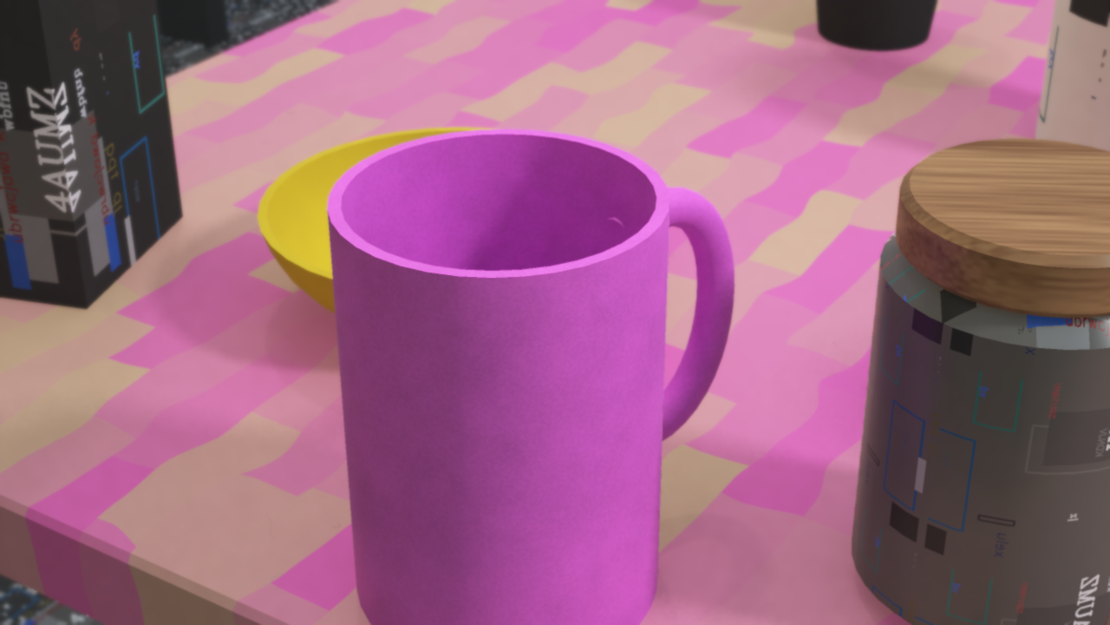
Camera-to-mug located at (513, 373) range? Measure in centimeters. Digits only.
36.1
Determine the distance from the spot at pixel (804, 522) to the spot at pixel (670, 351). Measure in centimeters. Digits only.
9.5
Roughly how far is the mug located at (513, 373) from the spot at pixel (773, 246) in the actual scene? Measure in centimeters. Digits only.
25.2
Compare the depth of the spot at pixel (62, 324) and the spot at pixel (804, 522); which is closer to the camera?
spot at pixel (804, 522)
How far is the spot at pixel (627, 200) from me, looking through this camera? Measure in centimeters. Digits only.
40.5
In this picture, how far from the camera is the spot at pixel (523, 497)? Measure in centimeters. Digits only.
37.7
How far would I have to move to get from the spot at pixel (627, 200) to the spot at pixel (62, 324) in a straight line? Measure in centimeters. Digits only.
23.1
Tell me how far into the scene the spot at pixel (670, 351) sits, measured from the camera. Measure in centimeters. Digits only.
53.3
